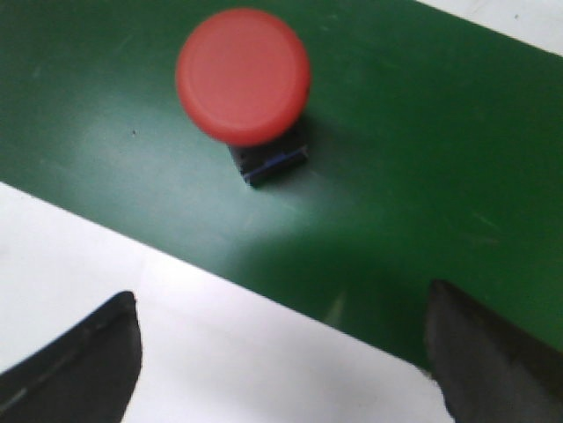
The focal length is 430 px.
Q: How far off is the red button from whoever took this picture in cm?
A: about 11.0 cm
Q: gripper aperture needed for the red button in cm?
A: about 3.4 cm
